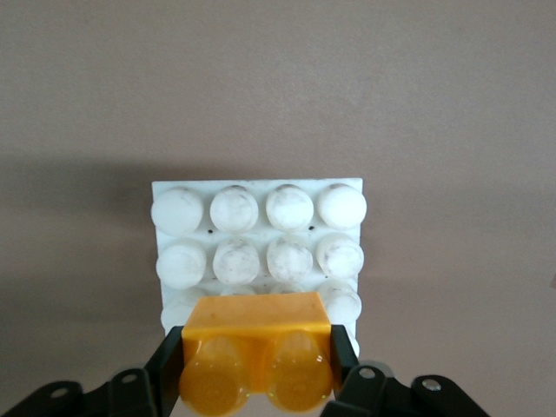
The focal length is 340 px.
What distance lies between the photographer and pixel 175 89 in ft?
0.630

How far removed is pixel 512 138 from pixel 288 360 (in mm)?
209

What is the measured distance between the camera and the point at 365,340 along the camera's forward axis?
0.242m

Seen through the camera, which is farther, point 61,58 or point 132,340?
point 132,340

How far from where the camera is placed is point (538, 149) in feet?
0.743

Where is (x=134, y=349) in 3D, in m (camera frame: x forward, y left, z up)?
(0.223, 0.098, -0.092)

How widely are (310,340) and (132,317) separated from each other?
0.456 feet

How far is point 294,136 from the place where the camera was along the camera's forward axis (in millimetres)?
206

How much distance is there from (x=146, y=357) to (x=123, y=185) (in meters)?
0.117

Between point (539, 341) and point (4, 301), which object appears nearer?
point (4, 301)

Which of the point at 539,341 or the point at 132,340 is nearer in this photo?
the point at 132,340

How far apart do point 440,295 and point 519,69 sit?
15.9 centimetres

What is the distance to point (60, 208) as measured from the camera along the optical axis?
199mm

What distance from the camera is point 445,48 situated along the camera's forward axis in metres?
0.205

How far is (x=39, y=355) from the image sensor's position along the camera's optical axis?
0.710ft

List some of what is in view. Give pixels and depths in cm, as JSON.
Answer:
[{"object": "yellow block", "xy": [256, 348], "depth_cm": 13.7}]

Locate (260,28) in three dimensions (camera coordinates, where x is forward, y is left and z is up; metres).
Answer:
(0.190, 0.012, 0.105)

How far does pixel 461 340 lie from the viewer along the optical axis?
0.252 meters
